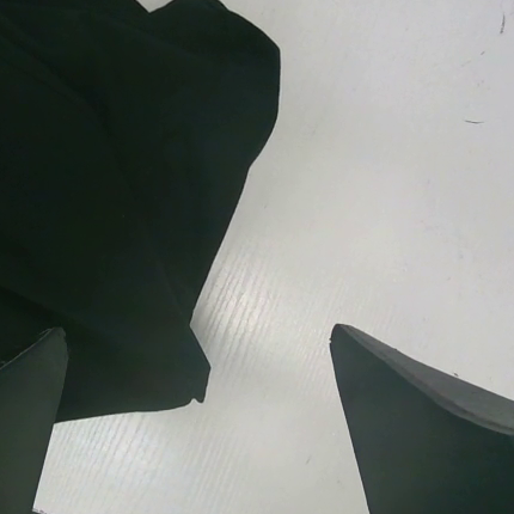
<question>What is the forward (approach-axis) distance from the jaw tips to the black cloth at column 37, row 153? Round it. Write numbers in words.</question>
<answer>twelve centimetres</answer>
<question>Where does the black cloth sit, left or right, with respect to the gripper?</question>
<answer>left</answer>
